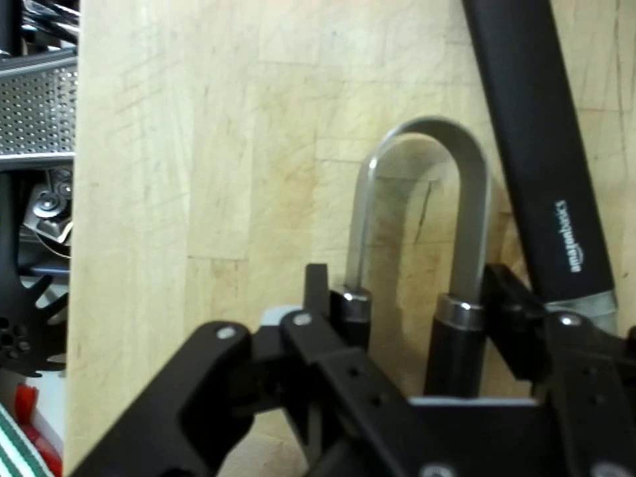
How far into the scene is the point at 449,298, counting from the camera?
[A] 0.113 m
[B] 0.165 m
[B] 0.165 m
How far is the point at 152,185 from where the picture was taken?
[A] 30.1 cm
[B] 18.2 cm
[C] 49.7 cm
[B] 18.2 cm
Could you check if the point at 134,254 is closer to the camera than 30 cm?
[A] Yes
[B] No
[A] Yes
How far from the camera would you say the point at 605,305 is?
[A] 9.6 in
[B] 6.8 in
[B] 6.8 in
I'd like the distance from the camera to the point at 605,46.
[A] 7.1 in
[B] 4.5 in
[A] 7.1 in
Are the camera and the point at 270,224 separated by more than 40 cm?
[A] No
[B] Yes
[A] No
